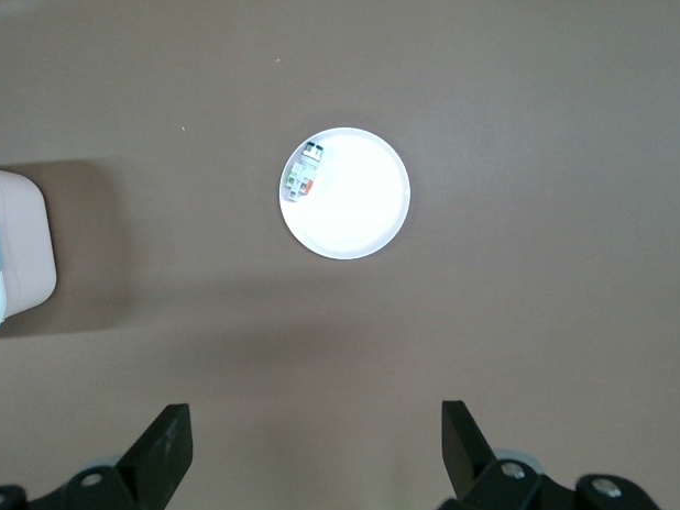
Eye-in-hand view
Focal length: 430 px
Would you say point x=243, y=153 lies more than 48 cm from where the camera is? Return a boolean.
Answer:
true
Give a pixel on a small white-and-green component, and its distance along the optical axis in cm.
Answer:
x=305, y=172, 58.1 cm
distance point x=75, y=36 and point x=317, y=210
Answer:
approximately 42.6 cm
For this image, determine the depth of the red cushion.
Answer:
This image doesn't seem to have a red cushion in it.
